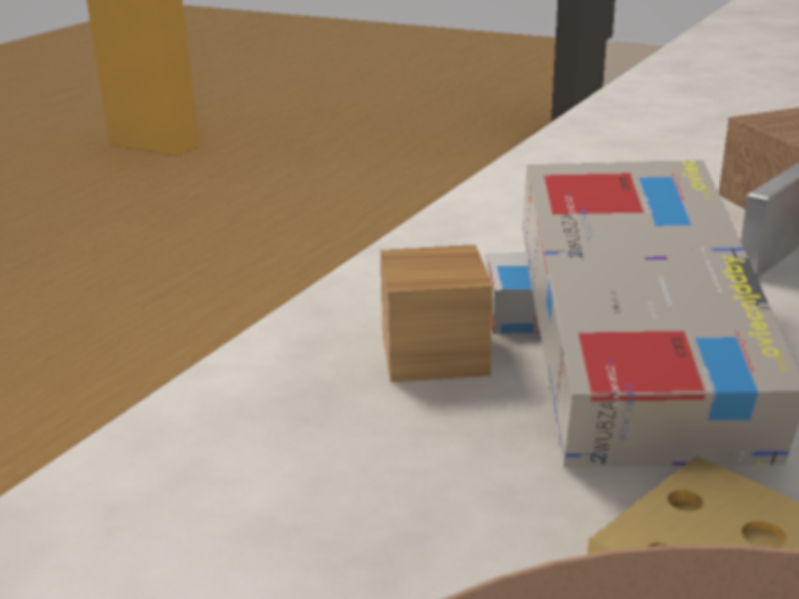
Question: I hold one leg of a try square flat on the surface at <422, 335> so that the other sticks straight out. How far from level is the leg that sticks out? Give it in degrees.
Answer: 0

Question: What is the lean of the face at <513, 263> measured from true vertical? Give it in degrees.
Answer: 90

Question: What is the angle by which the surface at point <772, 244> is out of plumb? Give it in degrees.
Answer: 0

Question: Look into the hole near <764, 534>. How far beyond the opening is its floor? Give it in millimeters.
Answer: 3

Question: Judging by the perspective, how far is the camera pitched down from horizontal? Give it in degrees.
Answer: 26

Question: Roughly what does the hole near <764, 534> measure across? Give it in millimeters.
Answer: 13

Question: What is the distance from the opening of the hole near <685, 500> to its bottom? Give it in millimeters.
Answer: 5

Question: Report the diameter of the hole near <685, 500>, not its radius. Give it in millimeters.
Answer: 11

